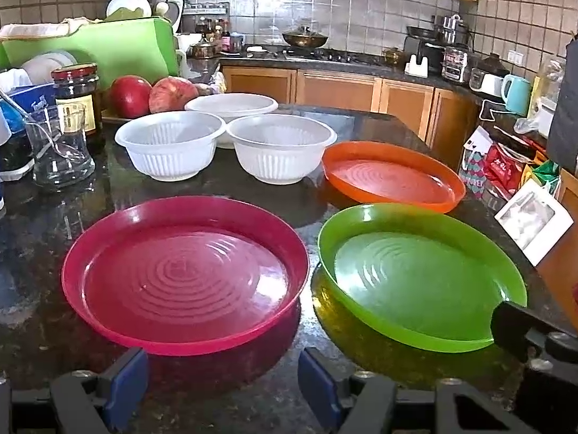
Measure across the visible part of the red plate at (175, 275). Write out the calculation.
True span ≈ 17.3 cm
Edge pixels: (61, 275), (307, 275)
Span in pixels = 307 − 61 = 246 px
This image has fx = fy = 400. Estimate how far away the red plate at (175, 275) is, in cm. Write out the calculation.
Distance = focal length × true span ÷ span in pixels = 400 × 17.3 ÷ 246 = 28.1 cm
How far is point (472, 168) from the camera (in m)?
2.15
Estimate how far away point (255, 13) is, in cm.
259.1
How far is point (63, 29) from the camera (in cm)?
62.0
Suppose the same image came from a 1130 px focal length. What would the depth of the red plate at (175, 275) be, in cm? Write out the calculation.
Distance = focal length × true span ÷ span in pixels = 1130 × 17.3 ÷ 246 = 79.5 cm
